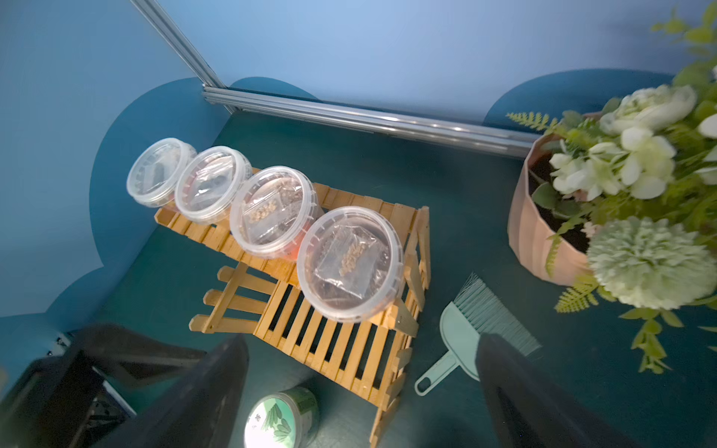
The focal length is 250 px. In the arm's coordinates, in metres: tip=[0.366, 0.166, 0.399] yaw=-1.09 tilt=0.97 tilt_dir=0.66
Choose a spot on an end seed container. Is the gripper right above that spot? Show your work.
End seed container: pixel (351, 264)
Where the gripper would land: (416, 354)
Offset right in the image ≈ -0.018 m
Offset up in the image ≈ 0.048 m
Image right, in the arm's axes = (cos(yaw), sin(yaw)) = (cos(-1.09), sin(-1.09)) = (0.462, -0.887)
Image up, in the arm's axes = (-sin(yaw), cos(yaw)) = (0.887, 0.462)
Move = offset right * image right + offset up * image up = -0.018 * (0.462, -0.887) + 0.048 * (0.887, 0.462) = (0.034, 0.038) m
Target = tip + move = (0.366, 0.166) + (0.034, 0.038) = (0.400, 0.204) m
Distance to move = sqrt(0.034^2 + 0.038^2) = 0.051 m
Lined up (within 0.02 m)? 0.051 >= 0.02, so no
